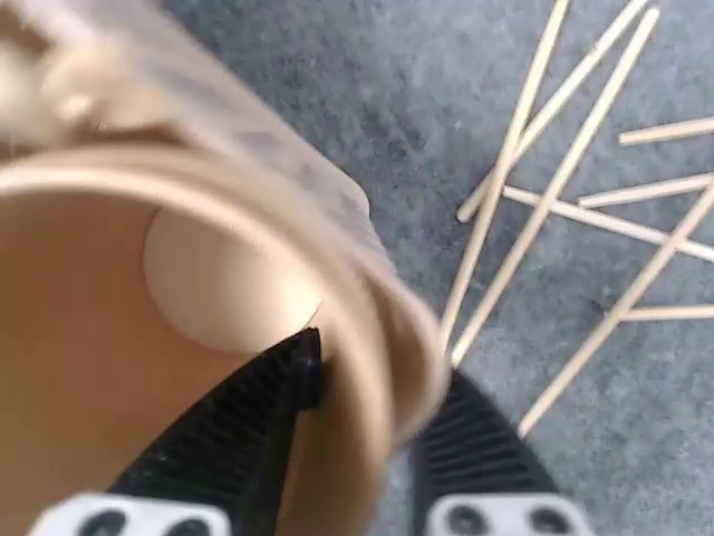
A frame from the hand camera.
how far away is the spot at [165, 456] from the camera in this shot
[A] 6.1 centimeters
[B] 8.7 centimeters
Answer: [B]
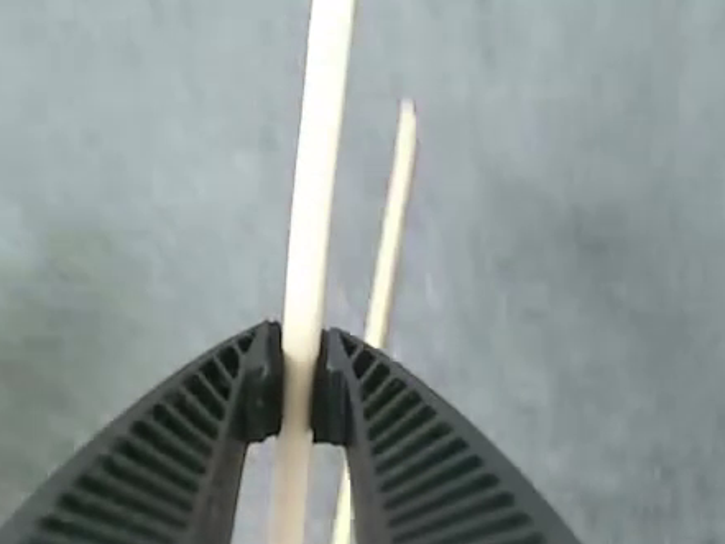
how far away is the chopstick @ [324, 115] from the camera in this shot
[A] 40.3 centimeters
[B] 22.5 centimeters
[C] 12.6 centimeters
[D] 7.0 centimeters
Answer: [C]
